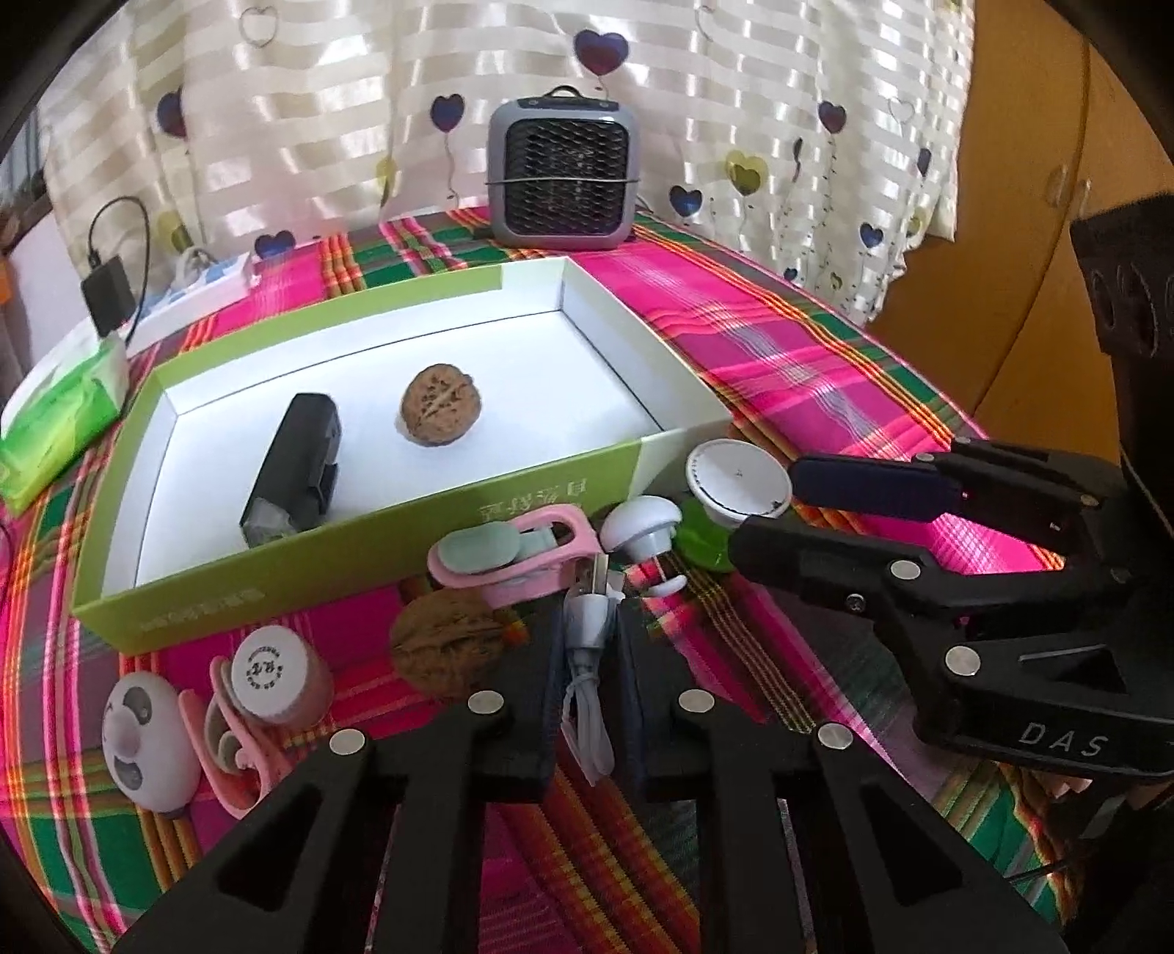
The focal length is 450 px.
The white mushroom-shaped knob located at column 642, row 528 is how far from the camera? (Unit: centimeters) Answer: 13.0
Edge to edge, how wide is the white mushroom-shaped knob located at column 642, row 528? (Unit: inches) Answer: 0.8
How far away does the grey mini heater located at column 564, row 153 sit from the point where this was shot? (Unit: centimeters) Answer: 26.4
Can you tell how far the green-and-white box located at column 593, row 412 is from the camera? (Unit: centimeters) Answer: 19.2
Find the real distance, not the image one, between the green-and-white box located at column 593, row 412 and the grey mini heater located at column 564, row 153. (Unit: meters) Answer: 0.231
